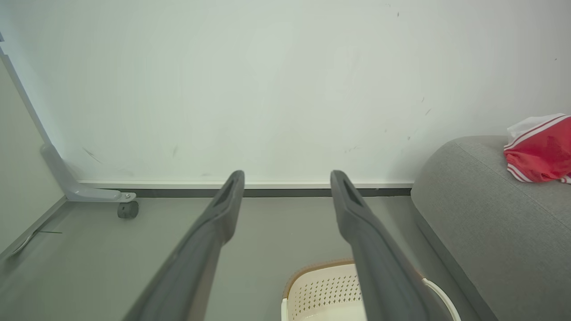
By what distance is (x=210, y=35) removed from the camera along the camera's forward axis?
1.698ft

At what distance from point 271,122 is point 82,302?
658mm

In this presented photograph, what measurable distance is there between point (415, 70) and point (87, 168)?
1066mm

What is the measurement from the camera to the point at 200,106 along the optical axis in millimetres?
607

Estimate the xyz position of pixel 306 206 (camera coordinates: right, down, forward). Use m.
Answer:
(0.068, 0.137, 0.788)

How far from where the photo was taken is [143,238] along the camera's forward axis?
62.1 cm

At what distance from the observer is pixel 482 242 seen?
451 millimetres

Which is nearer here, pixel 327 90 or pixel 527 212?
pixel 527 212

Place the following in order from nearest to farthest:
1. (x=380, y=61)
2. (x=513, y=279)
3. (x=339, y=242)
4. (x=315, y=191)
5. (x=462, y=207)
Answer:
(x=513, y=279) → (x=462, y=207) → (x=380, y=61) → (x=339, y=242) → (x=315, y=191)

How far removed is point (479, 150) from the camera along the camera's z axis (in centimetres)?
51.8

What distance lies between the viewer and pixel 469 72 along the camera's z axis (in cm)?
61.8

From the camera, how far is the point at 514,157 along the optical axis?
444 millimetres

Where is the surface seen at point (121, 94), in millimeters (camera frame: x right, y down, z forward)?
(-458, -206, 570)

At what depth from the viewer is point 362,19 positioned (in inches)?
20.68

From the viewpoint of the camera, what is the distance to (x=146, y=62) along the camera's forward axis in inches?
21.07

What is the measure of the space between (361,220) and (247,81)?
1.903 ft

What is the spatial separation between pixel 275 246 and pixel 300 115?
1.322 feet

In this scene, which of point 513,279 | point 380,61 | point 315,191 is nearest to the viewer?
point 513,279

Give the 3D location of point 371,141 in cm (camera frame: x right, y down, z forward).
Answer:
(27.8, -9.1, 71.8)

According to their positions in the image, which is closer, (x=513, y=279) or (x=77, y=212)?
(x=513, y=279)

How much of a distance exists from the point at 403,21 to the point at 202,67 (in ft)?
1.741

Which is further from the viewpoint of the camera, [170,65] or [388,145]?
[388,145]

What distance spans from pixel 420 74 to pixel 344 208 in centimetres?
69.5
